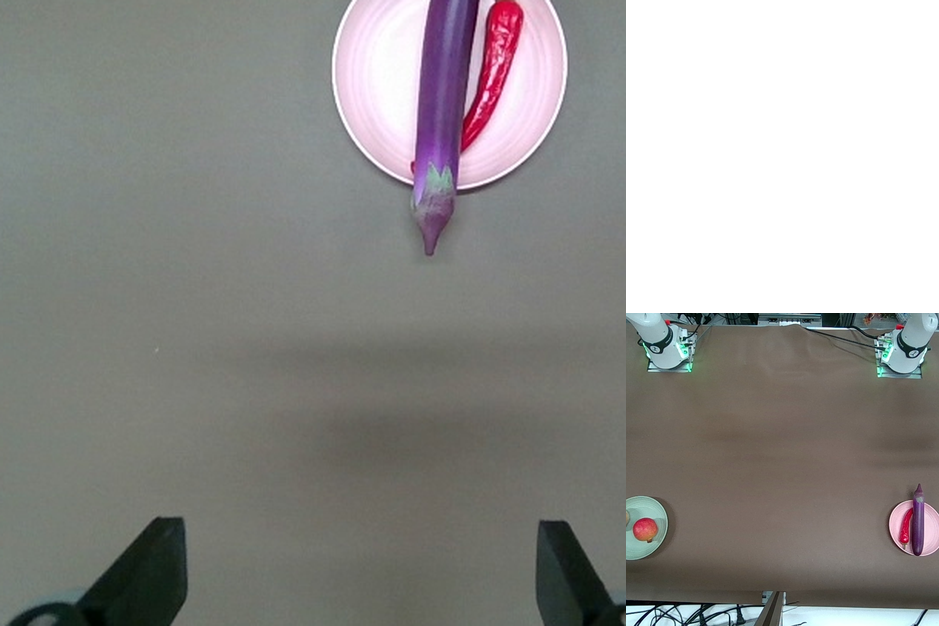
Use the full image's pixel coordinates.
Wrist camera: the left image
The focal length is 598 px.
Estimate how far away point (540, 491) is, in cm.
57.4
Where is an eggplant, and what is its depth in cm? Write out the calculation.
Position in the image: (443, 70)
Edge pixels: (418, 93), (465, 98)
Size in pixels = √((465 - 418)² + (98 - 93)²) = 47 px
True size ≈ 3.8 cm
Distance = focal length × true size / size in pixels = 598 × 3.8 / 47 = 48.3 cm
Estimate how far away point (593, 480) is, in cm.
56.9
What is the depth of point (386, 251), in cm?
54.8
